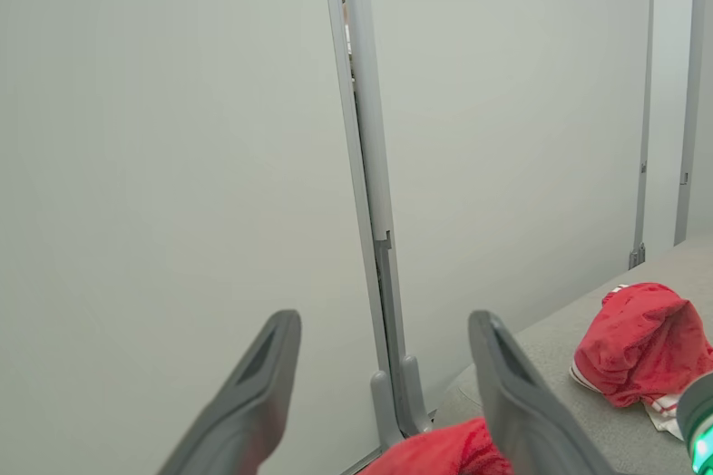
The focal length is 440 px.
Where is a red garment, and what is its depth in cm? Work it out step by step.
Pixel: (646, 352)
Endpoints: (578, 370), (700, 319)
Size in the image = sqrt((700 - 578)^2 + (370 - 319)^2) = 132 px
Real size ≈ 13.0 cm
Distance = focal length * real size / size in the image = 440 * 13.0 / 132 = 43.3 cm
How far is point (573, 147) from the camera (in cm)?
114.7
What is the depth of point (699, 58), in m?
1.165
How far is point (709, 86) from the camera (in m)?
1.165
